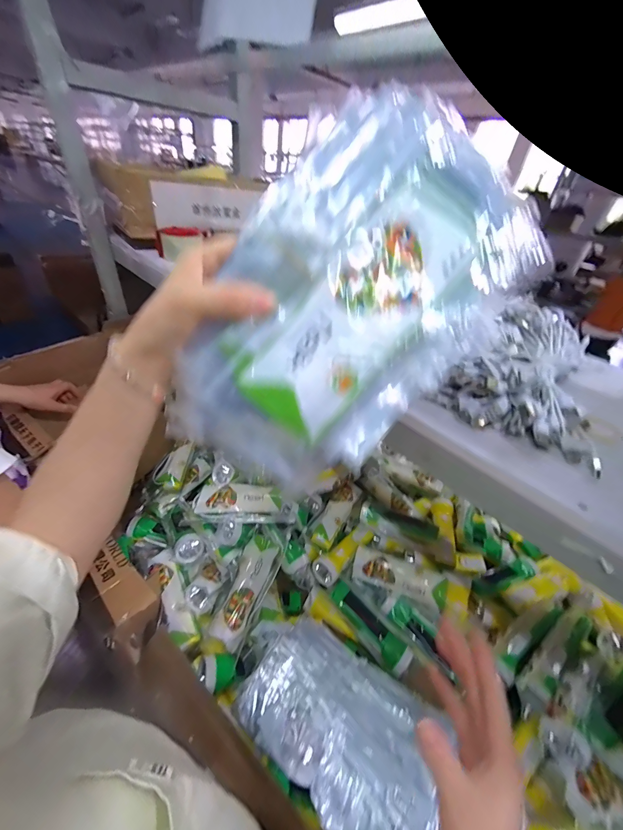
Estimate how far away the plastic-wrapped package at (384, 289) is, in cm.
23.7
